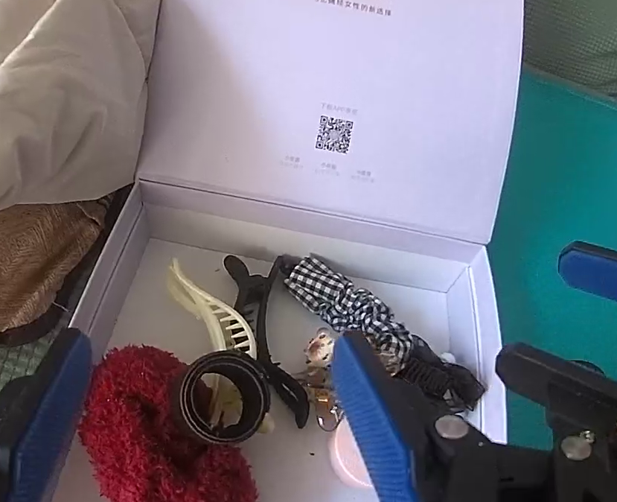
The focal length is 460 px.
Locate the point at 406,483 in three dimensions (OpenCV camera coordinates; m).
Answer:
(0.019, 0.041, 0.074)

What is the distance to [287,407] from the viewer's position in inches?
9.90

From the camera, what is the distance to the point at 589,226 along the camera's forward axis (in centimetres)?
39.9

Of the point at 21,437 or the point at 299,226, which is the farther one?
the point at 299,226

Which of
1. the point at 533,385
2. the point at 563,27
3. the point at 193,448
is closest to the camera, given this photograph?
the point at 533,385

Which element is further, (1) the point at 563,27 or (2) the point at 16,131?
(1) the point at 563,27

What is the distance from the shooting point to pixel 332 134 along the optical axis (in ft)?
0.84

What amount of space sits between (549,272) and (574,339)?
62 mm

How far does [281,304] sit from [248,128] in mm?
111

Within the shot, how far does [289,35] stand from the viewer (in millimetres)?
241

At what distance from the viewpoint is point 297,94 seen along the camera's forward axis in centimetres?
25.0

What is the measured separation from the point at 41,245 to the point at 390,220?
213 mm

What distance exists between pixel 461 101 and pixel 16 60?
237mm

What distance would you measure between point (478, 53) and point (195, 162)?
0.19m

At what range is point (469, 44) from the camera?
24.7 centimetres

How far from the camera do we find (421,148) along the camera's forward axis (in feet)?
0.86

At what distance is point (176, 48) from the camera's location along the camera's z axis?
24.0 cm

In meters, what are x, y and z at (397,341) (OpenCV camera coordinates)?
(0.051, 0.050, 0.251)

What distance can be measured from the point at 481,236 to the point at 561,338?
12.5cm

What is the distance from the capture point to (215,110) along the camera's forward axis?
25.0cm

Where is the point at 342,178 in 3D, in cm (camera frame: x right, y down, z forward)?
(2.0, -4.2, 26.4)

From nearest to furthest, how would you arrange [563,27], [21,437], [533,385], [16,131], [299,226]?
1. [21,437]
2. [533,385]
3. [16,131]
4. [299,226]
5. [563,27]

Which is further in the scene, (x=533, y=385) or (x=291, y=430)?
(x=291, y=430)
